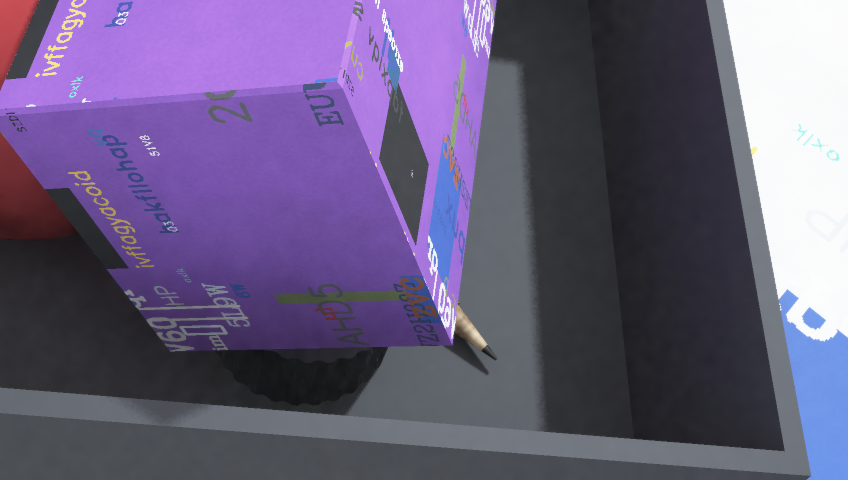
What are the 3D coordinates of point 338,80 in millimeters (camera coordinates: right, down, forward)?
(-13, -25, 189)

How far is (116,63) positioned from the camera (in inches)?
8.04

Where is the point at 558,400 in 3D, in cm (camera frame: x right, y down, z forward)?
(3.4, 4.1, 31.0)

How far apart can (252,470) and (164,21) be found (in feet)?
0.271

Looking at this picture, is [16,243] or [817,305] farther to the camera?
[817,305]

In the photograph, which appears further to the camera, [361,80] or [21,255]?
[21,255]

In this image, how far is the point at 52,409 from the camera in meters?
0.206

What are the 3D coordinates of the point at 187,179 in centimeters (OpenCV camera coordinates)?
(-4.1, -1.0, 21.3)

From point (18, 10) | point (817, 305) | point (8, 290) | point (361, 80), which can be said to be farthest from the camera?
point (817, 305)

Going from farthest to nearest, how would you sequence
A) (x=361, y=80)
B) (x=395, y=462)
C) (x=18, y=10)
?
(x=18, y=10) > (x=395, y=462) > (x=361, y=80)

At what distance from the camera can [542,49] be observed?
0.373 metres

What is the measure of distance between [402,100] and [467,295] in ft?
0.359

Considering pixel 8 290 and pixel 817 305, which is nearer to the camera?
pixel 8 290

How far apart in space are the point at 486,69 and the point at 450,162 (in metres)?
0.046

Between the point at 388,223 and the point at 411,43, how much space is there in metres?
0.036

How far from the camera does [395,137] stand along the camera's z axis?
215 mm

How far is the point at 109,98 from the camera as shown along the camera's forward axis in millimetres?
199

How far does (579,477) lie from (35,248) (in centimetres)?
15.0

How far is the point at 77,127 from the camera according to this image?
0.205 m

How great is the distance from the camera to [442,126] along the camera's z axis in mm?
247

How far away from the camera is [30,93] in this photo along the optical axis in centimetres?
20.5

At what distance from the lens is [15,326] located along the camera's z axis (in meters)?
0.290

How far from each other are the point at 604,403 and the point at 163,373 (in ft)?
0.362
